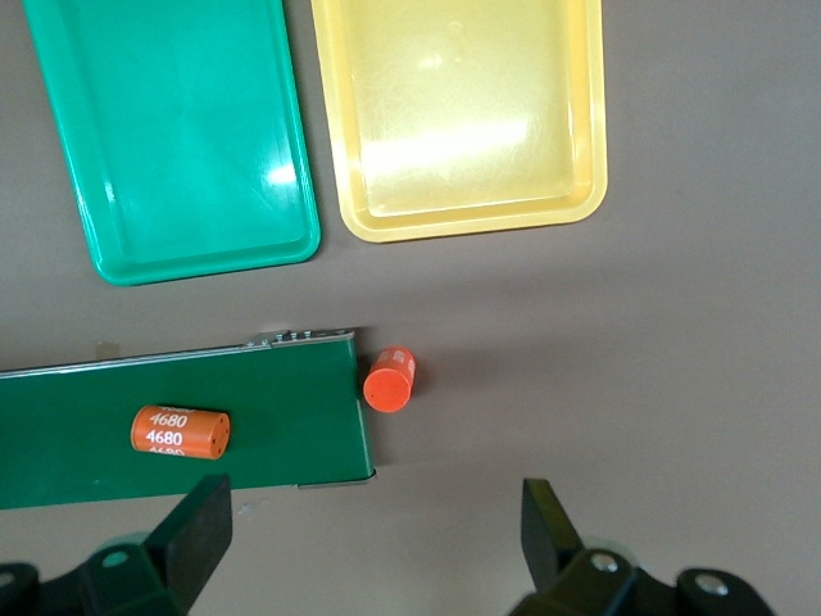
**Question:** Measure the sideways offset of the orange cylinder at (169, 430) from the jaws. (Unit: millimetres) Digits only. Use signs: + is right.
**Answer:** -229

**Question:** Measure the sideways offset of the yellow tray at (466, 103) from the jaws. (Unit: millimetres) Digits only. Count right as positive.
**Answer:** 67

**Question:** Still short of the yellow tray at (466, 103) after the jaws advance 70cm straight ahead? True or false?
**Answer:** False

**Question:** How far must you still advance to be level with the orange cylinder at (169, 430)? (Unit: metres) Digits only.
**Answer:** 0.320

